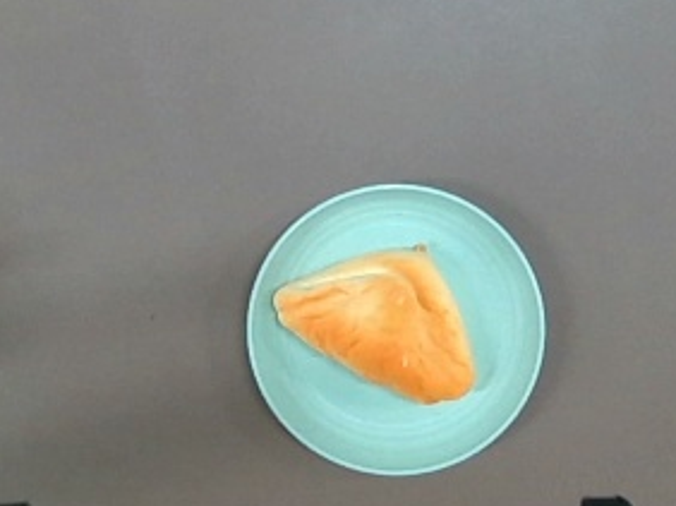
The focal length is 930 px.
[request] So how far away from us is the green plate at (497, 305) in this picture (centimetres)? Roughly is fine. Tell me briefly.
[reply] Depth: 63 centimetres.
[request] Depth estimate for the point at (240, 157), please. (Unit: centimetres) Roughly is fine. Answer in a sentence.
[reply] It's 63 centimetres away.
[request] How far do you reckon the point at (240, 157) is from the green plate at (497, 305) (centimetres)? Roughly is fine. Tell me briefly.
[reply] Around 20 centimetres, point to point.
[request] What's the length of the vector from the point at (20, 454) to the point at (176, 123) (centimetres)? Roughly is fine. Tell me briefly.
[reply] About 26 centimetres, straight-line.
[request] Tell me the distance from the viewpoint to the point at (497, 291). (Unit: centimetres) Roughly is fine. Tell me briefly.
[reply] Maybe 63 centimetres.
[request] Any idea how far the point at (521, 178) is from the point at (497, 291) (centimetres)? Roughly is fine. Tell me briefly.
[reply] Looks like 8 centimetres.
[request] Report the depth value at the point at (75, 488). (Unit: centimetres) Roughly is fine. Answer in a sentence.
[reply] That's 68 centimetres.
